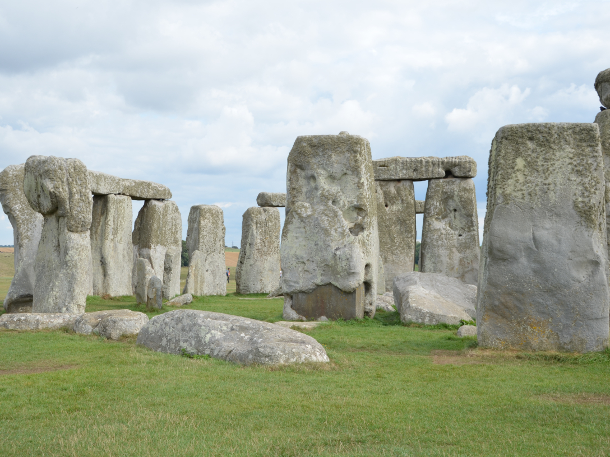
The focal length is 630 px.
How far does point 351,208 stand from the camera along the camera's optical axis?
40.1ft

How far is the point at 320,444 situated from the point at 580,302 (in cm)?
479

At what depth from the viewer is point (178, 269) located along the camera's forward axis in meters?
17.9

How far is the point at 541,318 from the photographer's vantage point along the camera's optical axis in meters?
7.77

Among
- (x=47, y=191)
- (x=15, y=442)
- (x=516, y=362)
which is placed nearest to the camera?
(x=15, y=442)

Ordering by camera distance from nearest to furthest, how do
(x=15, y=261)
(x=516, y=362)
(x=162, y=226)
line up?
(x=516, y=362), (x=15, y=261), (x=162, y=226)

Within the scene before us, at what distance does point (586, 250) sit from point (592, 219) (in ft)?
1.26

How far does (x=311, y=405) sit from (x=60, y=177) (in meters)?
7.25

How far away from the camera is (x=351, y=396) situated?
5.44 metres

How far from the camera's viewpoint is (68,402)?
511 centimetres

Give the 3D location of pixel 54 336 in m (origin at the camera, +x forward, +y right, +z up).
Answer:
(8.95, -3.55, -1.53)

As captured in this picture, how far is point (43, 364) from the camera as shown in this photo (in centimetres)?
699

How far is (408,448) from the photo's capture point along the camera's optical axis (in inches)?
159

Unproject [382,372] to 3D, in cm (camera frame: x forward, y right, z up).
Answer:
(665, 81, -151)

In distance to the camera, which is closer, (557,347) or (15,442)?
(15,442)

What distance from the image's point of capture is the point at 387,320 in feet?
40.4

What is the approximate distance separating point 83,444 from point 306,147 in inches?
353

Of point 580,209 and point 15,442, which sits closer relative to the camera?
point 15,442

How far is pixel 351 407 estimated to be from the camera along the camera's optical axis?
16.6ft

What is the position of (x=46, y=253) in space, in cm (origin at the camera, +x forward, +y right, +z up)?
(1086, -444, -44)

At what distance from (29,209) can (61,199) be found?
366 centimetres

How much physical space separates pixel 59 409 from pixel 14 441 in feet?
2.59

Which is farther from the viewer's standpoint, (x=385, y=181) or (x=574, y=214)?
(x=385, y=181)
